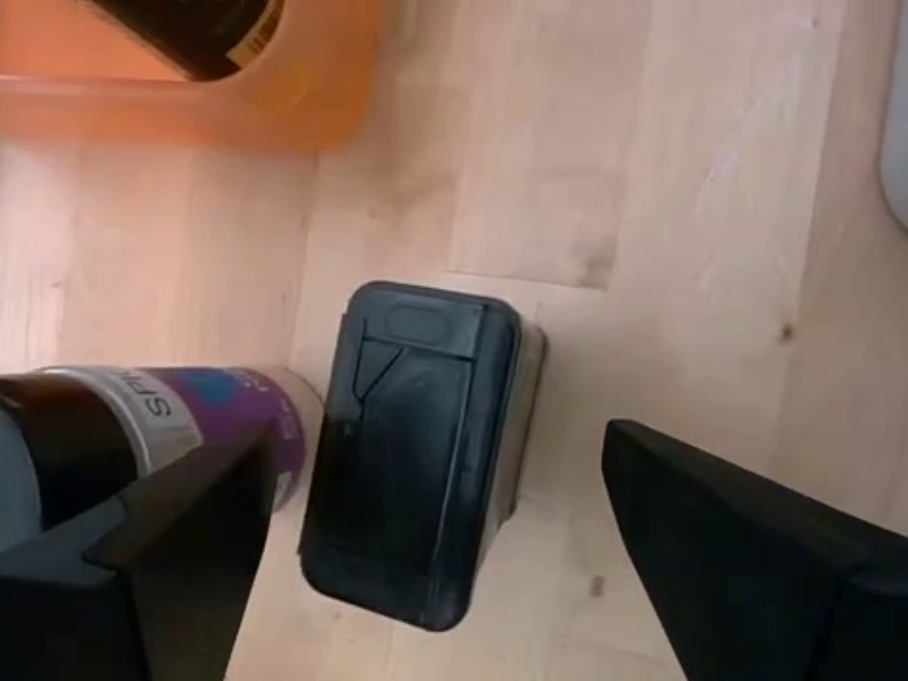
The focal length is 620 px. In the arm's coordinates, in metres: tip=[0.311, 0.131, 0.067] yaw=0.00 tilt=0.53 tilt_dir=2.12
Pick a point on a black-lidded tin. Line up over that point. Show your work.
Black-lidded tin: pixel (419, 451)
Where the gripper would land: (441, 453)
Gap right in the picture ≈ -0.002 m
Gap up in the picture ≈ 0.001 m
Picture right, in the arm's axes = (cos(yaw), sin(yaw)) = (cos(0.00), sin(0.00)) = (1.000, 0.000)
Picture up, in the arm's axes = (-sin(yaw), cos(yaw)) = (0.000, 1.000)
Move = gap right * picture right + gap up * picture up = -0.002 * (1.000, 0.000) + 0.001 * (0.000, 1.000) = (-0.002, 0.001) m
Target = tip + move = (0.311, 0.131) + (-0.002, 0.001) = (0.309, 0.132) m
Length of the move = sqrt((-0.002)^2 + 0.001^2) = 0.002 m
Lined up to begin with (within 0.02 m)? 0.002 < 0.02, so yes
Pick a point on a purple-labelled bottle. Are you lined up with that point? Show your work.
Purple-labelled bottle: pixel (61, 439)
Where the gripper would land: (441, 453)
Gap right in the picture ≈ -0.058 m
Gap up in the picture ≈ 0.003 m
Picture right, in the arm's axes = (cos(yaw), sin(yaw)) = (cos(0.00), sin(0.00)) = (1.000, 0.000)
Picture up, in the arm's axes = (-sin(yaw), cos(yaw)) = (0.000, 1.000)
Move = gap right * picture right + gap up * picture up = -0.058 * (1.000, 0.000) + 0.003 * (0.000, 1.000) = (-0.058, 0.003) m
Target = tip + move = (0.311, 0.131) + (-0.058, 0.003) = (0.253, 0.134) m
Length of the move = sqrt((-0.058)^2 + 0.003^2) = 0.058 m
Lined up (within 0.02 m)? 0.058 >= 0.02, so no
